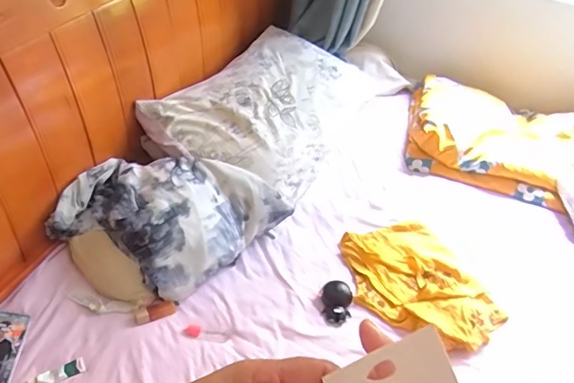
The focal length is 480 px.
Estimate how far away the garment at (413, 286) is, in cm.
107.0
